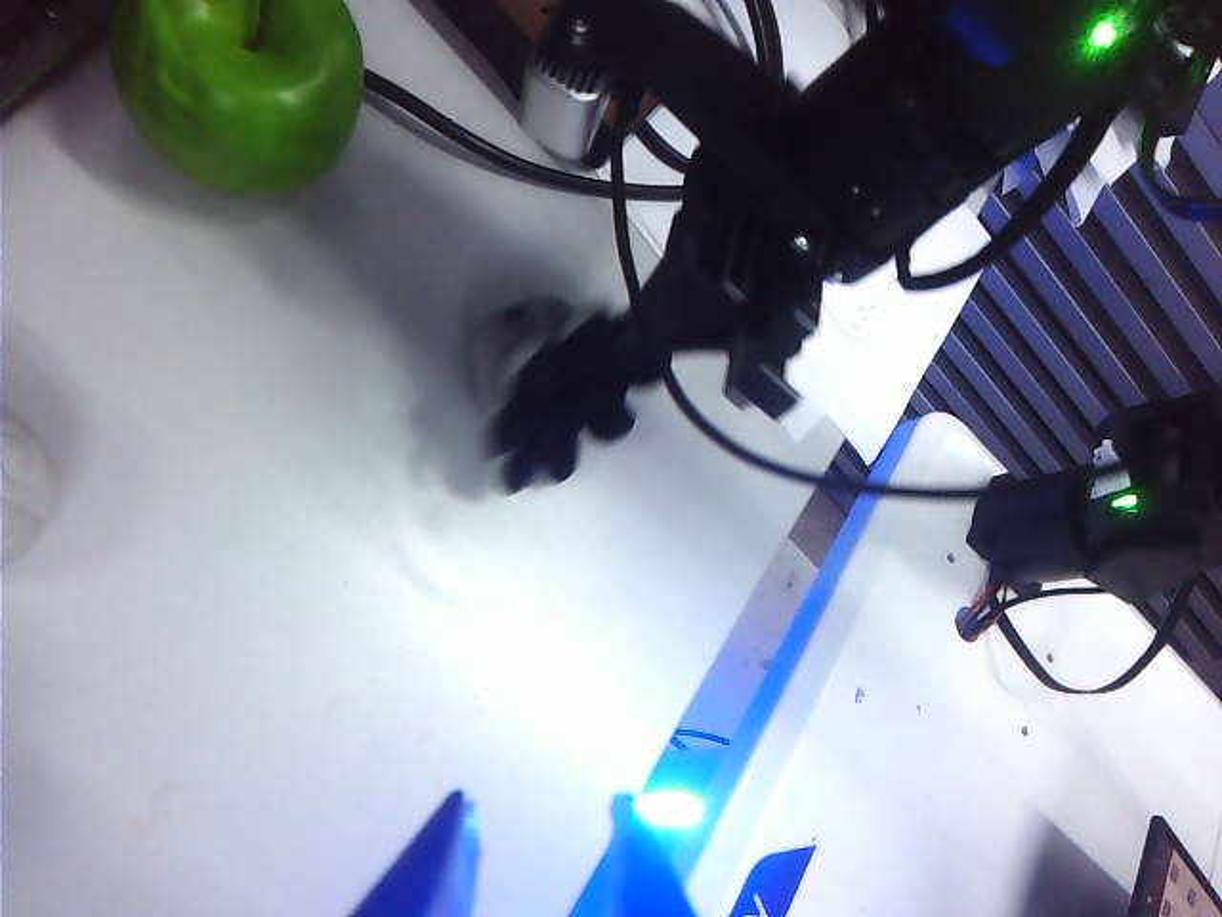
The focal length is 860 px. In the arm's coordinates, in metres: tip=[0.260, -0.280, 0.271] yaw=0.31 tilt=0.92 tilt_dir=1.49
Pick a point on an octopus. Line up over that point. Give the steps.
Octopus: pixel (508, 341)
Where the gripper would land: (276, 761)
Offset right in the image ≈ 0.069 m
Offset up in the image ≈ 0.176 m
Image right, in the arm's axes = (cos(yaw), sin(yaw)) = (cos(0.31), sin(0.31)) = (0.952, 0.305)
Image up, in the arm's axes = (-sin(yaw), cos(yaw)) = (-0.305, 0.952)
Move = offset right × image right + offset up × image up = 0.069 × (0.952, 0.305) + 0.176 × (-0.305, 0.952) = (0.012, 0.189) m
Target = tip + move = (0.260, -0.280) + (0.012, 0.189) = (0.272, -0.091) m
Distance to move = √(0.012² + 0.189²) = 0.189 m
Lined up before moving (within 0.02 m)? 0.189 ≥ 0.02, so no
